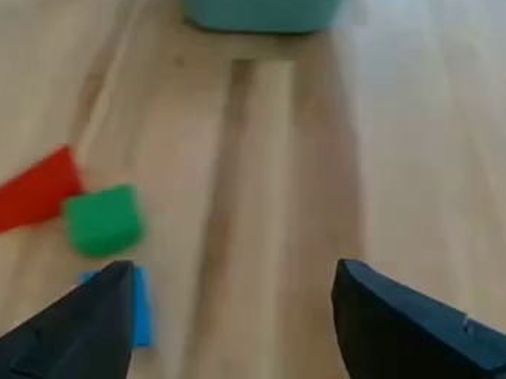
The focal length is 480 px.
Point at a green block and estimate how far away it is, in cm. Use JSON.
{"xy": [104, 218], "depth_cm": 25.2}
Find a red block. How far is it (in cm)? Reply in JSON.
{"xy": [22, 204], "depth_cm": 27.1}
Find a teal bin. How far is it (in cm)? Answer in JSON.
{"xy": [288, 2], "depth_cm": 33.7}
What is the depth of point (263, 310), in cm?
24.1
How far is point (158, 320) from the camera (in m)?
0.240
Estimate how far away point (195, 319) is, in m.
0.239
